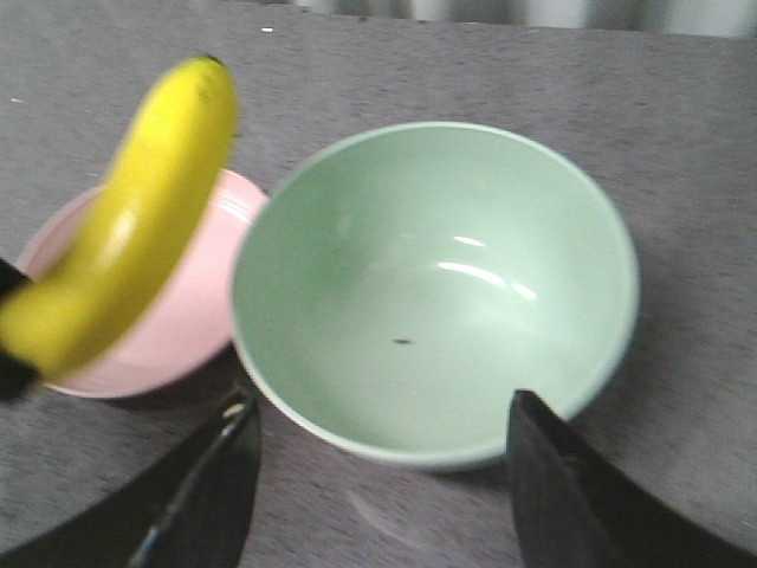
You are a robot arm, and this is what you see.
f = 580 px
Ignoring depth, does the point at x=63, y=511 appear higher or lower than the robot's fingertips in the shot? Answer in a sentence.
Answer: In the shot, the point at x=63, y=511 appears lower than the robot's fingertips.
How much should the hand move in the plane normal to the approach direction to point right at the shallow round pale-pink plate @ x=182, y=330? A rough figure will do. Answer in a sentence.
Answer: In the tool frame, pointing the fingers straight at the shallow round pale-pink plate @ x=182, y=330 calls for a shift of 13 centimeters to the left and 10 centimeters down.
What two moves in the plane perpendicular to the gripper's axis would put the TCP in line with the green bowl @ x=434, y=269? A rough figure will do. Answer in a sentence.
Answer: Aligning the claw with the green bowl @ x=434, y=269 in the end effector's frame takes 4 centimeters to the right and 6 centimeters down.
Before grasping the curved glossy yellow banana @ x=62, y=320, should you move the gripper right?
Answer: No.
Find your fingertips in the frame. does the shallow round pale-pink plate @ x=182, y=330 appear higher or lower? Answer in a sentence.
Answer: In the frame, the shallow round pale-pink plate @ x=182, y=330 appears higher than the fingertips.
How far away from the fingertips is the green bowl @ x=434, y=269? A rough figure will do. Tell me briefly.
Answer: Distance from the fingertips to the green bowl @ x=434, y=269: 26 centimeters.
